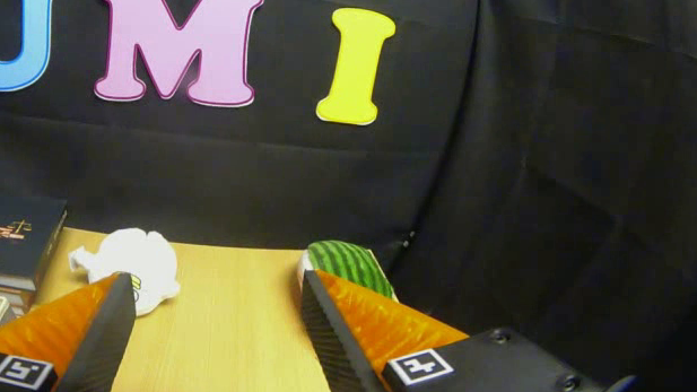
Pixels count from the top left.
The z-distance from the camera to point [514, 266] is 0.832 meters.
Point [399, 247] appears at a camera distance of 1.205 meters.
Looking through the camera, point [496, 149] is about 0.910 meters away.
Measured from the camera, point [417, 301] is 1.128 meters away.
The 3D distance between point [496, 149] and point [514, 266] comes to 0.332 meters.
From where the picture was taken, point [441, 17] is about 0.856 meters away.
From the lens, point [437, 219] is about 1.077 meters away.
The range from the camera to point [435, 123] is 1.004 meters.
